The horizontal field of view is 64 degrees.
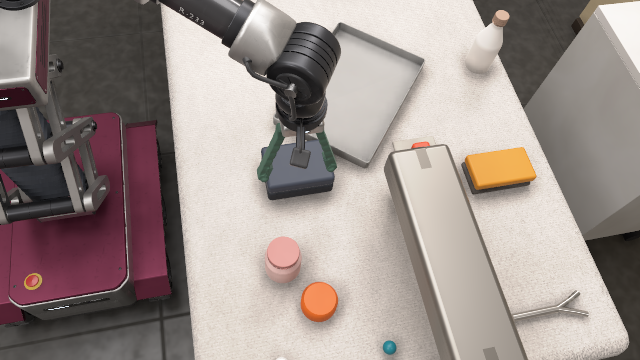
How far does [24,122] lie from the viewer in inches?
42.10

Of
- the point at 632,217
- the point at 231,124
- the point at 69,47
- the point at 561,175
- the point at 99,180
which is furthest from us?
the point at 69,47

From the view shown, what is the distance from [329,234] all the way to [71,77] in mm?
1543

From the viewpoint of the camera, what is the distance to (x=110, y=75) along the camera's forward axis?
2.11m

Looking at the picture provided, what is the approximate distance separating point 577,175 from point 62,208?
4.965 feet

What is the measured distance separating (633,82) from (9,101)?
4.756 ft

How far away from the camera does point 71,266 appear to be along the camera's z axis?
1.47 m

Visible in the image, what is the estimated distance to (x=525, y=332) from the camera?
1.00 m

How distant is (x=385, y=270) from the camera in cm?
103.9

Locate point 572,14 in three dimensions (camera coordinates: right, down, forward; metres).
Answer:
(1.214, -0.796, 2.484)

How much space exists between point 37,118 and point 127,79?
41.30 inches

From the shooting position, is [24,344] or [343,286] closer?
[343,286]

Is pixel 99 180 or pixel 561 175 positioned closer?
pixel 99 180

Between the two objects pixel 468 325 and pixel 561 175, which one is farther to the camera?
pixel 561 175

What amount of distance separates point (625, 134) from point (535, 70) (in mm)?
965

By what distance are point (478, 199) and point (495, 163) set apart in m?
0.09

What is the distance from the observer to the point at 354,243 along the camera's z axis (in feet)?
3.48

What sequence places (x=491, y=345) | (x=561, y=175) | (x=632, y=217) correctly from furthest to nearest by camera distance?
(x=561, y=175)
(x=632, y=217)
(x=491, y=345)

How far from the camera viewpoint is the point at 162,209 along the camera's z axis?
164.5 centimetres

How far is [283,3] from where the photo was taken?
53.46 inches

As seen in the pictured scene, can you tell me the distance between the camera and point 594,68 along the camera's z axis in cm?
149.3

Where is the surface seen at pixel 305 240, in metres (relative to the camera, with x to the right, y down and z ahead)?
(-0.030, 0.124, 1.056)

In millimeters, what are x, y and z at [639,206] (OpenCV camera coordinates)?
(924, 77, 1494)
